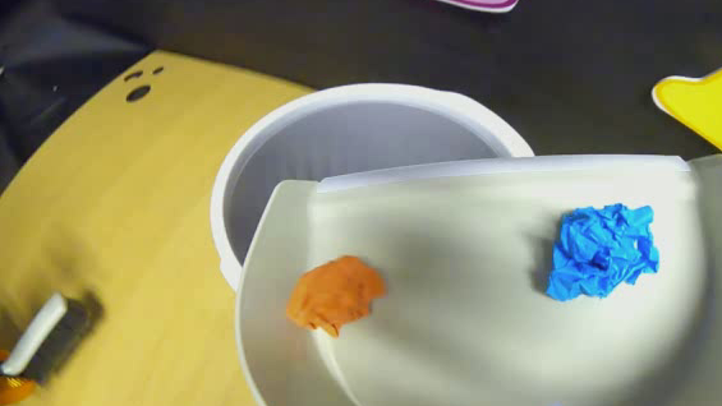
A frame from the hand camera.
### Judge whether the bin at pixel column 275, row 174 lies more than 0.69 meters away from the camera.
no

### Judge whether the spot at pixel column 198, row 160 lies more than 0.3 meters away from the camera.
yes

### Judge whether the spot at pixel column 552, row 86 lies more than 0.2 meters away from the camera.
yes

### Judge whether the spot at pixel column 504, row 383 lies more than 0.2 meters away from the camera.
no

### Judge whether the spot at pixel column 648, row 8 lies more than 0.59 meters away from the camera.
no

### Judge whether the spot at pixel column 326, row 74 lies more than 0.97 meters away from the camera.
no

